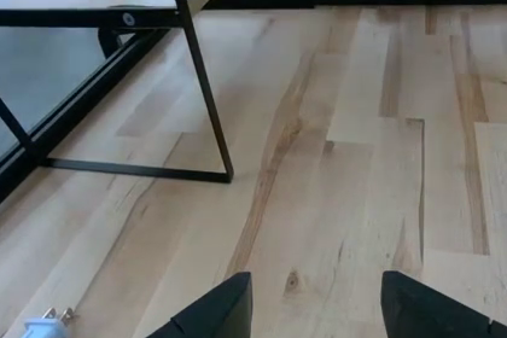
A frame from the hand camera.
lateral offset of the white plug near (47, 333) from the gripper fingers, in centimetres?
Left 15 centimetres
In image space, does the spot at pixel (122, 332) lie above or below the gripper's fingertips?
Below
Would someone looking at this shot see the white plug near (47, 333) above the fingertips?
No
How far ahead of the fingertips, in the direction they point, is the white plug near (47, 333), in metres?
0.10 metres
